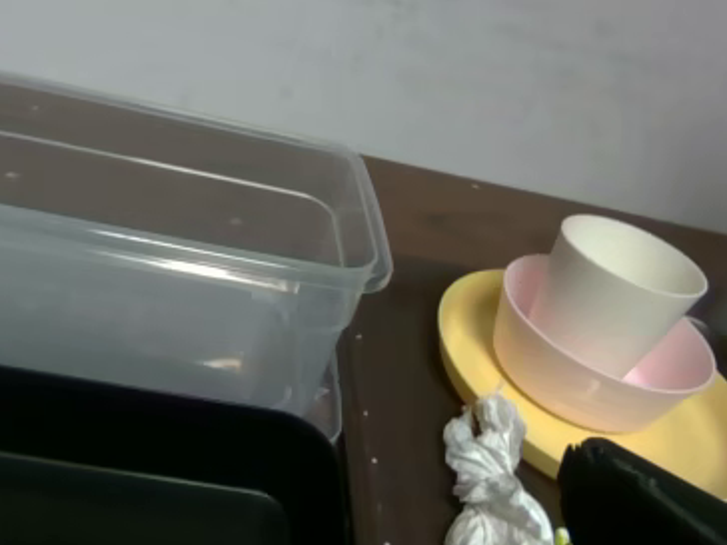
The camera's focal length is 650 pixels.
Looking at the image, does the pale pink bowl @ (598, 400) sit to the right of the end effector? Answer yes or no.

Yes

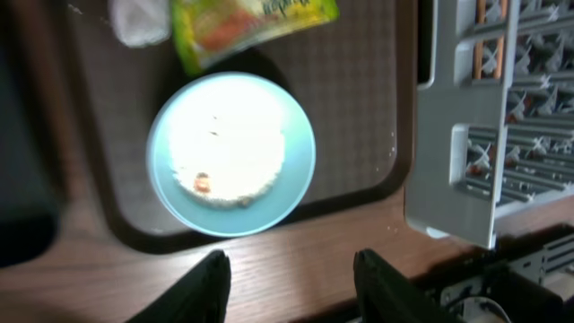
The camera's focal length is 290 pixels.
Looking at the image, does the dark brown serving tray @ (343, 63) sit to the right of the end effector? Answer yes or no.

Yes

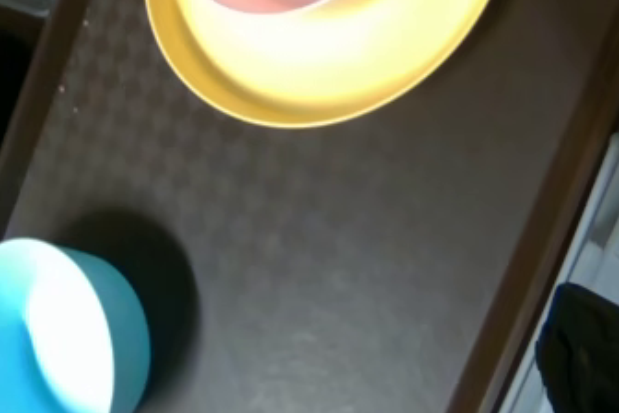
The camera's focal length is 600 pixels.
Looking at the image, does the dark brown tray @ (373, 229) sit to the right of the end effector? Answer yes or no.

Yes

